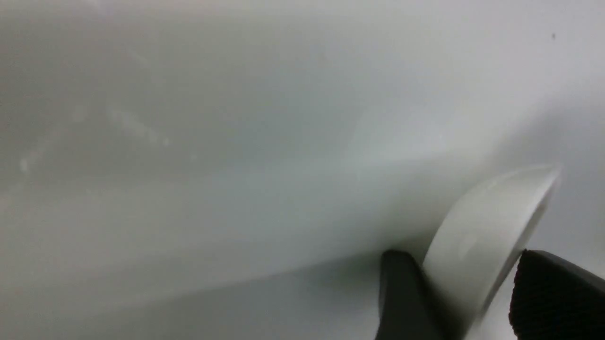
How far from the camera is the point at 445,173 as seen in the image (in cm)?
11.2

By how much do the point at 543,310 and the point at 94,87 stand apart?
10.8cm

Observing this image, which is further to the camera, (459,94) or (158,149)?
(459,94)

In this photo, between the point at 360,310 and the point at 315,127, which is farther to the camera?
the point at 360,310

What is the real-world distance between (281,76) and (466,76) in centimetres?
4.7

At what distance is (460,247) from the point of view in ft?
0.361

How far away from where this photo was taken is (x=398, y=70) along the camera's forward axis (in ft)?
0.312

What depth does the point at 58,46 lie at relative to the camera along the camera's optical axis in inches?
2.72

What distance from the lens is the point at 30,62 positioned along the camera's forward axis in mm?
68

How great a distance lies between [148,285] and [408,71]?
7.4 centimetres

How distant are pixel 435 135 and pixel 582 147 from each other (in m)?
0.053

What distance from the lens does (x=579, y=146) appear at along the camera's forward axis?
12.6cm

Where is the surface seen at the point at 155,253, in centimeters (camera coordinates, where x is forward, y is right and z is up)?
(9.0, -3.1, -1.7)

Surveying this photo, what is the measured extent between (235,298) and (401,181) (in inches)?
1.96

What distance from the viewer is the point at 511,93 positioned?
0.359 feet

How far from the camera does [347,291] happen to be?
0.116 m

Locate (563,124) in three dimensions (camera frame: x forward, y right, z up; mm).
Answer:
(120, 73, 14)

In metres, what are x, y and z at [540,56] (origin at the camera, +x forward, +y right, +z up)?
(0.108, 0.060, 0.030)

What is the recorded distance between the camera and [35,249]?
8.0 centimetres

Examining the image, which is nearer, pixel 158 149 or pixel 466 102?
pixel 158 149
